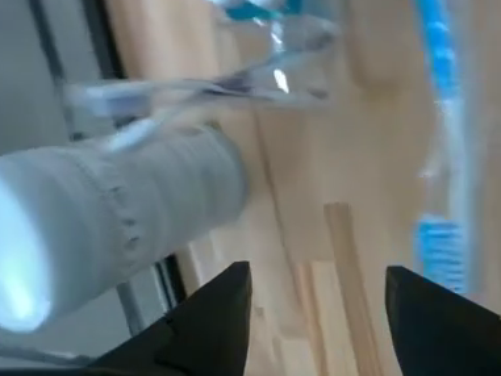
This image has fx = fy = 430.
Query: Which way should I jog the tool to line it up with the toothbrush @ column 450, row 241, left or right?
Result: right
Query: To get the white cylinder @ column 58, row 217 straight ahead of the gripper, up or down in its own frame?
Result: down
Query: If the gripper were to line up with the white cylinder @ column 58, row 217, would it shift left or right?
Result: left
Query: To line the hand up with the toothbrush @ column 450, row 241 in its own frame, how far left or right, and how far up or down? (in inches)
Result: right by 4.9, down by 3.4
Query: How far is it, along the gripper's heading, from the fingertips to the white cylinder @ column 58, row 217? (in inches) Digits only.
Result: 4.8
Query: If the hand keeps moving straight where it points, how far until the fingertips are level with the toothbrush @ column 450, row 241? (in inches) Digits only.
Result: 8.5
